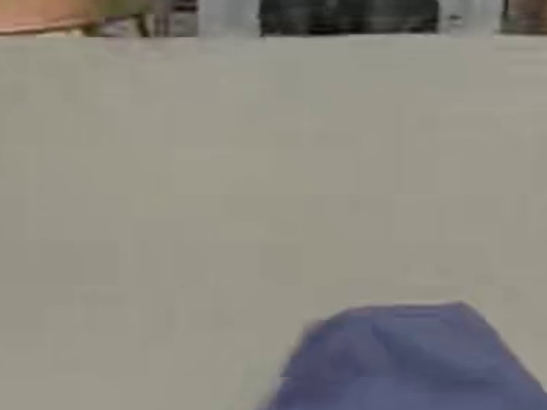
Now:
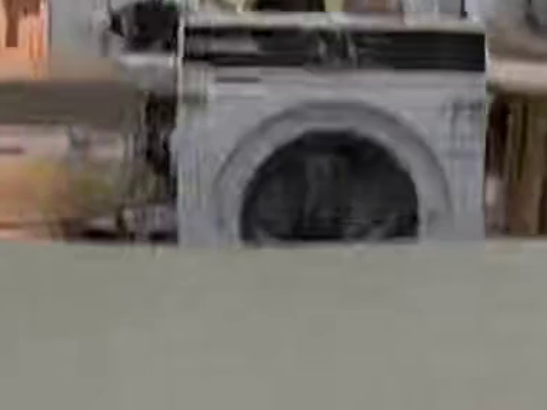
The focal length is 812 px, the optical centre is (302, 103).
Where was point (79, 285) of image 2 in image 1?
[94, 77]
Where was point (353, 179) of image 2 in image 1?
out of view
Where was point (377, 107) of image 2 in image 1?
out of view
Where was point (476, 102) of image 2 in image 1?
out of view
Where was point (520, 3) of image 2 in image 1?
out of view
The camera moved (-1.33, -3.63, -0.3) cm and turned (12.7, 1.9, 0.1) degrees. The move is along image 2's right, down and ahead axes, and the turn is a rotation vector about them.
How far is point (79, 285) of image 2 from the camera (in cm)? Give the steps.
In image 1: (94, 77)
Lens distortion: too large to triangulate
Depth by eye ≈ 87.4 cm
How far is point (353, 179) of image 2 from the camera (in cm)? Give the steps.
In image 1: out of view, so can't triangulate
Depth by eye ≈ 158.3 cm
